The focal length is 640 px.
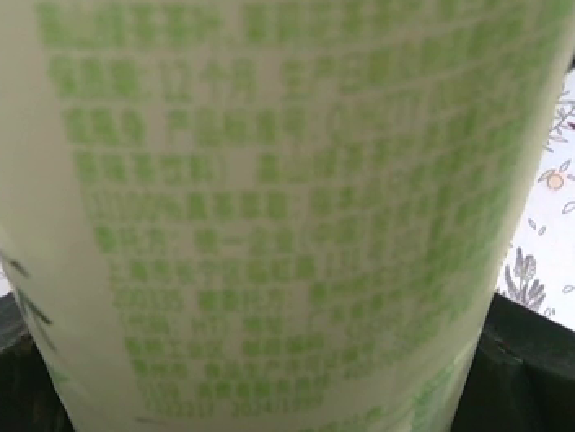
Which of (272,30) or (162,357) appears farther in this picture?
(162,357)

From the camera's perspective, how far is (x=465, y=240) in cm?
6.4

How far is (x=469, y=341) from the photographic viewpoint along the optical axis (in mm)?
79

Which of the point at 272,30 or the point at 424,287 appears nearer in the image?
the point at 272,30

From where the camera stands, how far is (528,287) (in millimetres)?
325

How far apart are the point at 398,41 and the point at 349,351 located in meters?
0.033

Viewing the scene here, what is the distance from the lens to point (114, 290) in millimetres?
60

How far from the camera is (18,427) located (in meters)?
0.076

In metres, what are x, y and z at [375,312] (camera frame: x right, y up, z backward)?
(0.009, -0.009, -0.064)

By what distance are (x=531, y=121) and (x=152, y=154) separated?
3.5 cm

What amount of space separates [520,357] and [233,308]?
1.52 inches

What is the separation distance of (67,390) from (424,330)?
43 mm

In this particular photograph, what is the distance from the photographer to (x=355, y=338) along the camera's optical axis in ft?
0.216

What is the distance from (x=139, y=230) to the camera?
55 mm

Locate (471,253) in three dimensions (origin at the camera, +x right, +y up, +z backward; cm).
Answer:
(1.9, -0.4, -6.6)

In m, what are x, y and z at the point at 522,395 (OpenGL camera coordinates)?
(0.026, -0.020, -0.074)

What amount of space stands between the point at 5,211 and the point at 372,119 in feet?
0.112

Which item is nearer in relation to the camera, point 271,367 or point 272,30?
point 272,30

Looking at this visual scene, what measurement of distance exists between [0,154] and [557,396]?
58mm

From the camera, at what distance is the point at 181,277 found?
5.8cm

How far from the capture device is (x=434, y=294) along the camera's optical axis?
0.067 m
